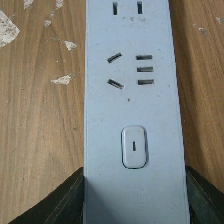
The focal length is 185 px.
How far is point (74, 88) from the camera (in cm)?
11.5
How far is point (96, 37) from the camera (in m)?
0.092
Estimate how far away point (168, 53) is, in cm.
9.1
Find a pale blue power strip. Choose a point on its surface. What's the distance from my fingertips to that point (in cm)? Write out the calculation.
Where the fingertips would meet: at (135, 177), depth ≈ 9.6 cm
Pale blue power strip: at (133, 94), depth ≈ 8.6 cm
Forward = object depth − fingertip depth = 8.6 − 9.6 = -1.0 cm
Right of the fingertips ≈ -0.1 cm
Down from the fingertips ≈ -4.2 cm
Total distance = √(forward² + right² + down²) = √((-1.0)² + (-0.1)² + (-4.2)²) = 4.3 cm
